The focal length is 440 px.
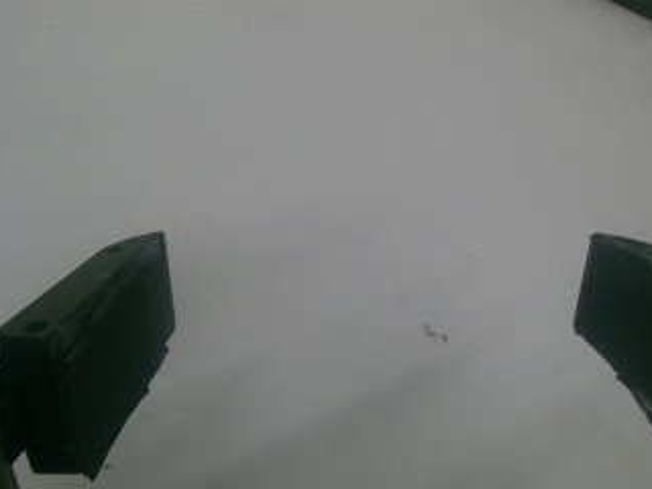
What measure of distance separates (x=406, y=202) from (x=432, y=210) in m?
0.012

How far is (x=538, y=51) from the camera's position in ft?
1.068

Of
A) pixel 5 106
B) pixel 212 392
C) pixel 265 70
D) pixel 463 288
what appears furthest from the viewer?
pixel 265 70

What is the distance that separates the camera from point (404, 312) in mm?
154

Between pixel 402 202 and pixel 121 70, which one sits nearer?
pixel 402 202

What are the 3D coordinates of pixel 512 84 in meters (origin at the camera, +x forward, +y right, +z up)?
(0.281, 0.119, 0.102)

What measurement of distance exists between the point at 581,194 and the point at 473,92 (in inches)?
3.70

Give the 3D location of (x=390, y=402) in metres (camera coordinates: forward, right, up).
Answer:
(0.132, 0.019, -0.047)

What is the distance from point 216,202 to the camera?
179mm

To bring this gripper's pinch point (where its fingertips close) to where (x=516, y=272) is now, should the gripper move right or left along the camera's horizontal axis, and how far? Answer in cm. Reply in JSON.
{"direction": "right", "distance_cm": 6.4}

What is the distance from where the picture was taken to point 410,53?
11.58 inches

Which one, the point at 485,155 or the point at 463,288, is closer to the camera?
the point at 463,288

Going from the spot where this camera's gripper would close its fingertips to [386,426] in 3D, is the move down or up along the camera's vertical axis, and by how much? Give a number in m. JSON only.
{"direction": "down", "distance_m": 0.050}

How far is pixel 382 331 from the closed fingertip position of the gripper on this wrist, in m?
0.046

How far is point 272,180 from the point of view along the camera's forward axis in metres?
0.192

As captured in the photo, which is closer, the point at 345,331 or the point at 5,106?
the point at 345,331

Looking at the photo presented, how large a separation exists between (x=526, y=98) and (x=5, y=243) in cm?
27.6

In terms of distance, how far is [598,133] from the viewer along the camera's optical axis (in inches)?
9.90

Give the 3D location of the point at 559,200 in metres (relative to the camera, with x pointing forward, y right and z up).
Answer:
(0.207, 0.110, 0.021)

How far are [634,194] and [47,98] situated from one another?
29.2 cm

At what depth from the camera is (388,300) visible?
15.7 centimetres

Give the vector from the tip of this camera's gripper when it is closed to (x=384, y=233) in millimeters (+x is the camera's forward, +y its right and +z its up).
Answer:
(67, 13, 7)

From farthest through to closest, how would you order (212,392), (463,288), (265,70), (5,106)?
(265,70) > (5,106) > (463,288) > (212,392)

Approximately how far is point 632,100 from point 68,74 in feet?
1.120

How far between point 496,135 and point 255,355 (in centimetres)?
17.8

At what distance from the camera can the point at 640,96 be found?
29.5 cm

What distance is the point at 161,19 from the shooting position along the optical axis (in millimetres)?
286
